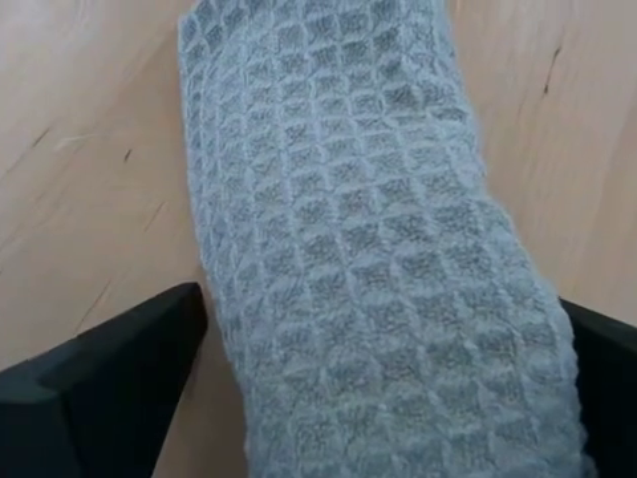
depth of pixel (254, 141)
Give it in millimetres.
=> roughly 93 mm
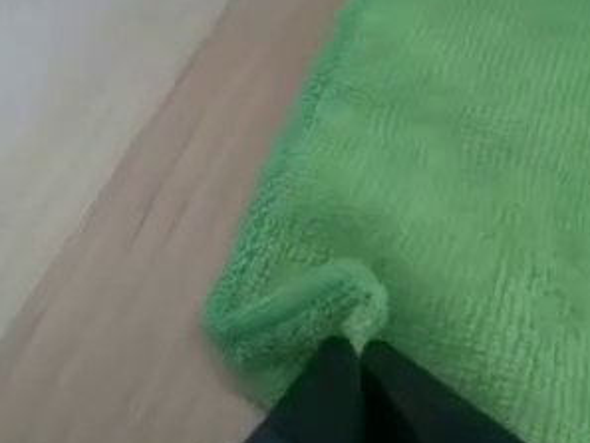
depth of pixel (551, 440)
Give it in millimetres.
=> roughly 102 mm
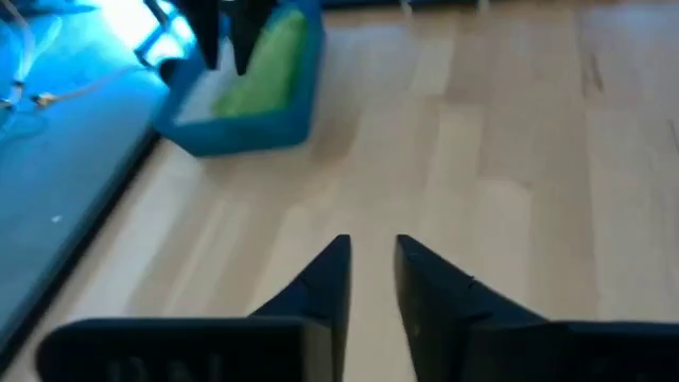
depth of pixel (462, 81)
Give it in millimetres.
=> roughly 408 mm
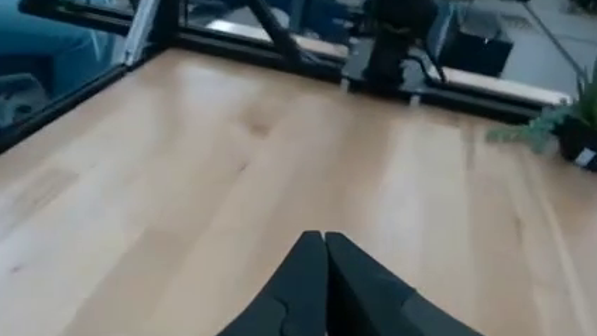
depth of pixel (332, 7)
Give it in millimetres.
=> roughly 2042 mm
